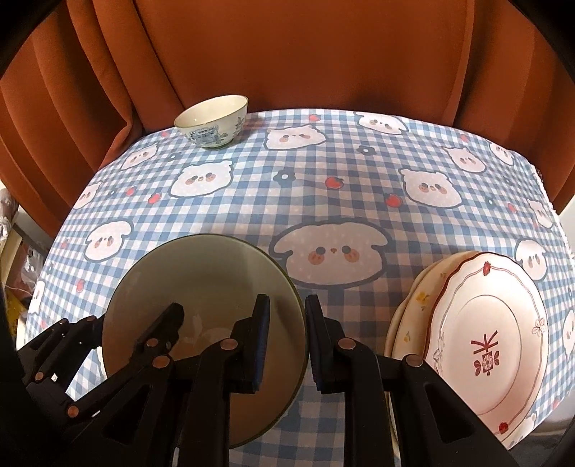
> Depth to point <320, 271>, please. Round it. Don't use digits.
twenty-one centimetres
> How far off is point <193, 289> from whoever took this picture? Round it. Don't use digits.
fifteen centimetres
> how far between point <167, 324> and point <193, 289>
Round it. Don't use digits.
four centimetres
